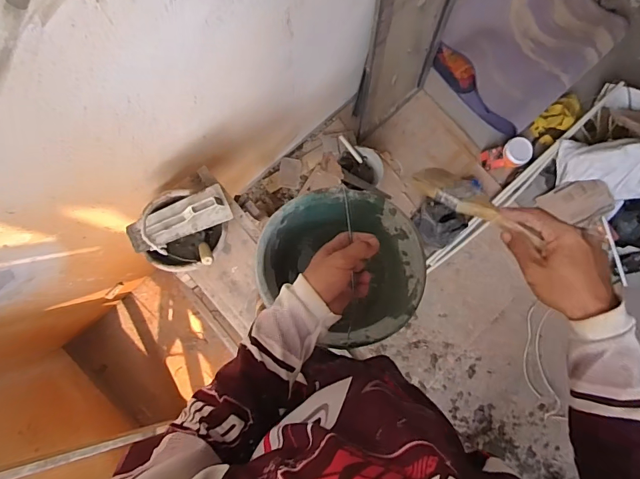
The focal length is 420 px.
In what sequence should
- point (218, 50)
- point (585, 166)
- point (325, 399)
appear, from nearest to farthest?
point (325, 399) < point (218, 50) < point (585, 166)

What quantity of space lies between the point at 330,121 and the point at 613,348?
2225 mm

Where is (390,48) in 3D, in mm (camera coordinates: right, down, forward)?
(310, -840, 1869)

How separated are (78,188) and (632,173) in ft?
8.828

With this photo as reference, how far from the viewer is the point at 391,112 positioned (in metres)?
2.527

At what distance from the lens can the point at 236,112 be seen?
1.465 meters

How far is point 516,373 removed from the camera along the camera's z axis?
2.423 m

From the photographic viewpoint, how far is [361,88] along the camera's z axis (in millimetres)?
2171

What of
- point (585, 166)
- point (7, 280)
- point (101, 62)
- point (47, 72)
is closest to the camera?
point (47, 72)

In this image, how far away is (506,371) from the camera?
8.022ft

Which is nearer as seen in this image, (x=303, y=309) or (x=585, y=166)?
(x=303, y=309)

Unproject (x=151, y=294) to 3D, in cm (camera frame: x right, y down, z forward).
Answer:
(-89.8, 29.2, 227.0)

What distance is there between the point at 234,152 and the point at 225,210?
0.574 m

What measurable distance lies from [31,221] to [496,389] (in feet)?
7.944

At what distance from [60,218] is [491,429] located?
7.909 ft

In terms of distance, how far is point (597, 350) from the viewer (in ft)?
1.301

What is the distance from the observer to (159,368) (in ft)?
7.658

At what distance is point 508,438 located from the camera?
7.911 ft

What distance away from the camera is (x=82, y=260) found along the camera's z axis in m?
1.509

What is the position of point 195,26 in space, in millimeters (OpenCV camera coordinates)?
(-271, -464, 924)

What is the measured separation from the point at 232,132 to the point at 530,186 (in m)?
1.934

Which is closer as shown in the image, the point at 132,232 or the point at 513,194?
the point at 132,232

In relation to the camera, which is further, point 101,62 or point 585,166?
point 585,166
